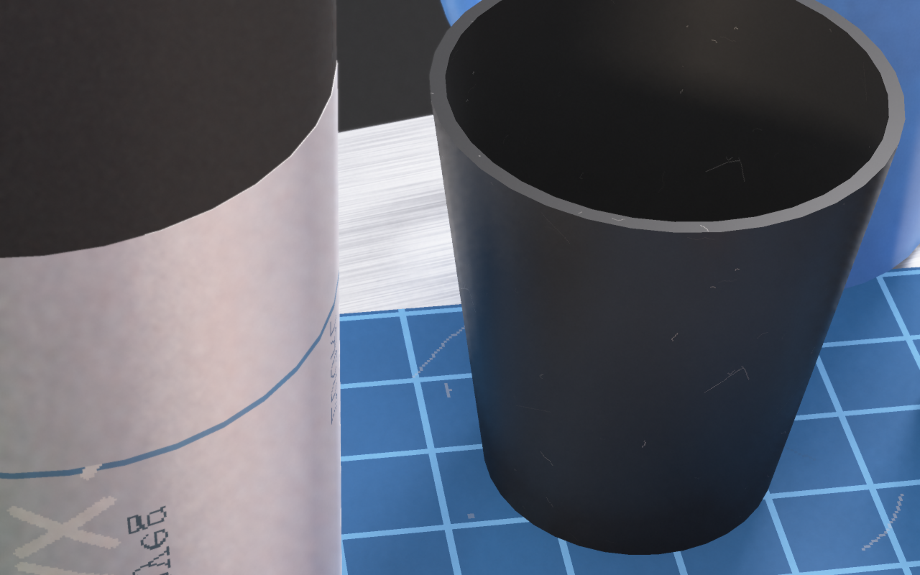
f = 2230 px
Okay, how far behind pixel (113, 279) does pixel (714, 88) sit?
Answer: ~0.176 m.
Which one's nearer, pixel (435, 100) or pixel (305, 55)?
Answer: Pixel (305, 55).
From the viewpoint of this shot, is the cup seen at (649, 319) under 0.2 m away? Write 1 for yes and 0 for no.
Answer: 0
What distance is pixel (822, 466) from the camera at?
Answer: ~0.478 m.
What distance is pixel (645, 440) from the camera at?
Answer: ~0.429 m.
Where along the depth axis is pixel (559, 438), counting from the camera?
Answer: ~0.436 m.
Estimate the distance that separates pixel (305, 55) and the cup seen at (649, 319).
Answer: ~0.127 m.
